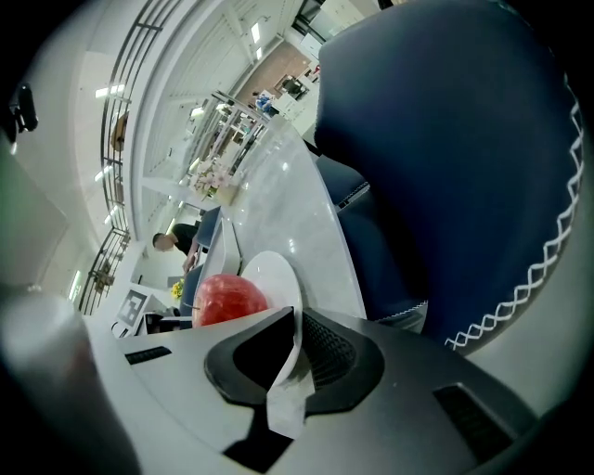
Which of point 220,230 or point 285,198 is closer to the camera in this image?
point 285,198

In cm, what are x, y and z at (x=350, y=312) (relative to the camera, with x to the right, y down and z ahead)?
(3.7, 5.2, 9.0)

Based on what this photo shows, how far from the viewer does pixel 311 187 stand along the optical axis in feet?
0.554

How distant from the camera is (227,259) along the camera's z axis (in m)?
0.242

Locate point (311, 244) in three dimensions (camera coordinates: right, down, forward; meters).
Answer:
(0.013, 0.005, 0.141)

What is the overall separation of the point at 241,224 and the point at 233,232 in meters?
0.034

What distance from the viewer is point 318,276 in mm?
122

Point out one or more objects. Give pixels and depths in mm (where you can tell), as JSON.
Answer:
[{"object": "blue chair", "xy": [463, 138]}, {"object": "apple", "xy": [227, 295]}, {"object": "person", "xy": [173, 242], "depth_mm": 1362}]

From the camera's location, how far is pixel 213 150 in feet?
6.495

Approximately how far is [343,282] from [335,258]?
22mm

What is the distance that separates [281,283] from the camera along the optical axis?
137 millimetres

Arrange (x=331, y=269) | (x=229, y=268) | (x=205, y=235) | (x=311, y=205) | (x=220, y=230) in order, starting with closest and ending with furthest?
(x=331, y=269) → (x=311, y=205) → (x=229, y=268) → (x=220, y=230) → (x=205, y=235)

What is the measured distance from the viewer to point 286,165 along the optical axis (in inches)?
9.89

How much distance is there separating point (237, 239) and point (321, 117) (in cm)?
33.5

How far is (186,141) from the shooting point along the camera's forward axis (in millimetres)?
1742

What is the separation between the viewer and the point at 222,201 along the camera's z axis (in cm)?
55.2

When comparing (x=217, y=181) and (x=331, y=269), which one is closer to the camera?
(x=331, y=269)

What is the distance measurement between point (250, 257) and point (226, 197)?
0.420 m
